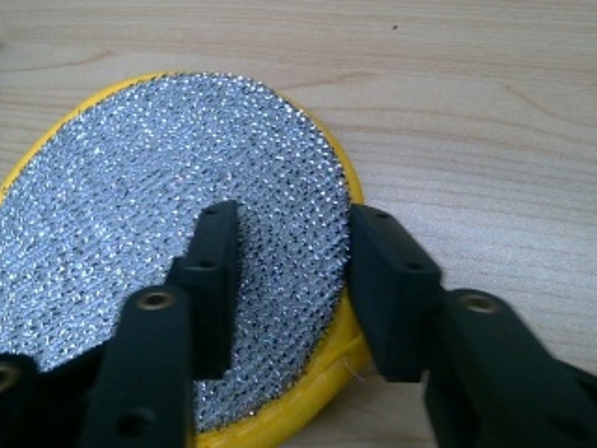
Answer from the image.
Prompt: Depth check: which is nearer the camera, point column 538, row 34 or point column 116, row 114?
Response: point column 116, row 114

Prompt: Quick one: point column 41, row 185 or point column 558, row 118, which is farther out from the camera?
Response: point column 558, row 118

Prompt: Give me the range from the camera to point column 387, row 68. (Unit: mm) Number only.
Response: 149

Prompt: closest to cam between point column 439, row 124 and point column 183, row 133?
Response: point column 183, row 133

